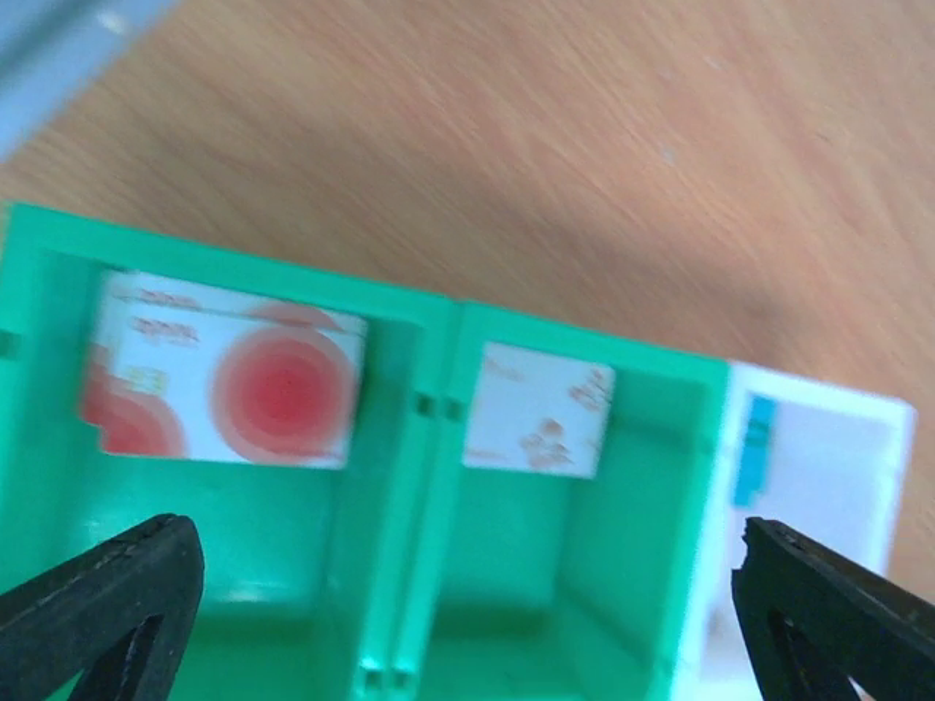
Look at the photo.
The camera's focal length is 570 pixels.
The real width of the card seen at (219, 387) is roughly 5.4 cm.
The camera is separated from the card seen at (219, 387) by 20.9 cm.
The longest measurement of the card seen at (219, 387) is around 8.6 cm.
